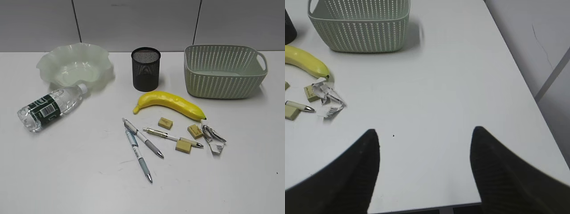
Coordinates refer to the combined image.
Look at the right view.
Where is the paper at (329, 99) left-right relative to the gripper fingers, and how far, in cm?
17.9 cm to the left
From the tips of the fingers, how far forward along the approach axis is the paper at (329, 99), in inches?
Around 11.1 in
